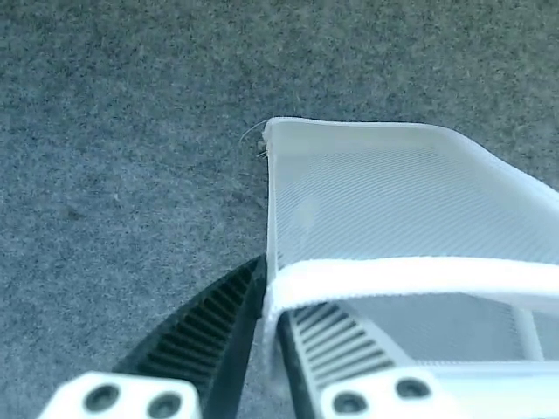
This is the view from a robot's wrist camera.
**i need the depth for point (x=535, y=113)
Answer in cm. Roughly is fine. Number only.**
28

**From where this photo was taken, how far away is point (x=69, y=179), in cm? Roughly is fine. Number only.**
29

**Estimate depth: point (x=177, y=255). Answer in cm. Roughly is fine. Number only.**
28

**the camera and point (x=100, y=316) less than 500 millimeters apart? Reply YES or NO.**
YES.

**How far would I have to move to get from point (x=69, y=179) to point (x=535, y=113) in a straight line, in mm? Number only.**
338

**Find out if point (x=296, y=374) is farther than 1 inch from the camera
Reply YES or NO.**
YES.

